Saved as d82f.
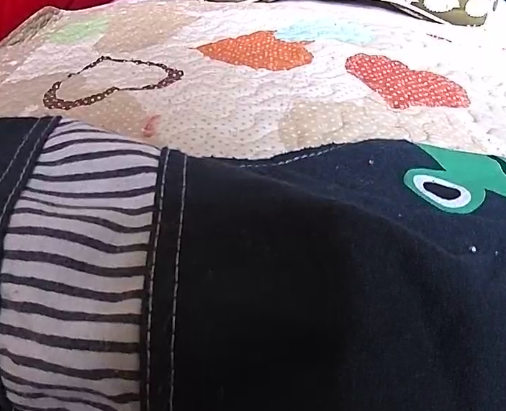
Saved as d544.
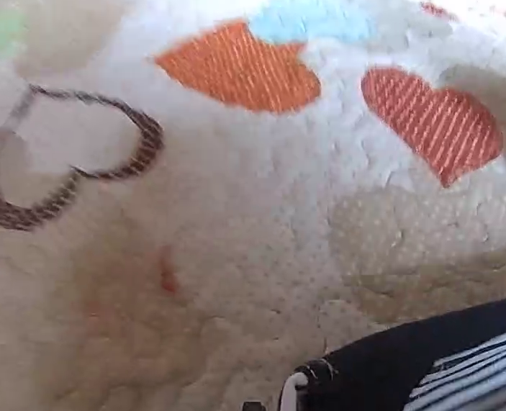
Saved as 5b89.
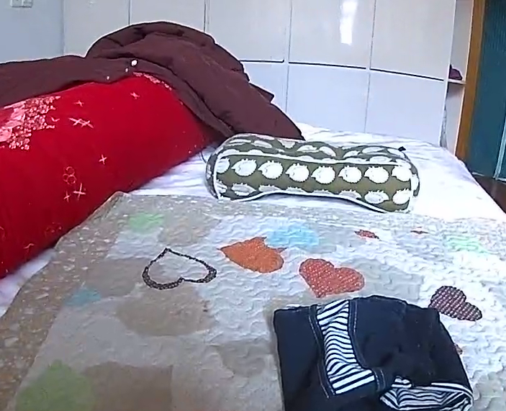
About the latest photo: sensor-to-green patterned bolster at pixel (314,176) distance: 33.6 inches.
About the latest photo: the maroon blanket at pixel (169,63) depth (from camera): 40.6 inches.
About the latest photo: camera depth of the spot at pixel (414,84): 86.6 inches.
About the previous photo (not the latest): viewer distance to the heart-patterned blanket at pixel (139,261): 7.1 inches.
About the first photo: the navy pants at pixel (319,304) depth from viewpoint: 3.8 inches.
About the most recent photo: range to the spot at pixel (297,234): 27.9 inches.
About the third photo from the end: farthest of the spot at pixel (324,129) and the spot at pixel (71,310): The spot at pixel (324,129).
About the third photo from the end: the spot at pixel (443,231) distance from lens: 5.5 inches.
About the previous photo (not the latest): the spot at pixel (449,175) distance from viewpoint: 8.4 inches.
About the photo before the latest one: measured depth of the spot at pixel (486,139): 9.3 inches.
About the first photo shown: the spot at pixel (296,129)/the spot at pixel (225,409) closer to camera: The spot at pixel (225,409).
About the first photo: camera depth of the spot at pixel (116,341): 3.6 inches.
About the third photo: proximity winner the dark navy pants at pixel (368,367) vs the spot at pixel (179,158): The dark navy pants at pixel (368,367).
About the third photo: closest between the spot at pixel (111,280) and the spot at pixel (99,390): The spot at pixel (99,390).
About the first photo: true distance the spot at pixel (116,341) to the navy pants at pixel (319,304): 1.8 inches.
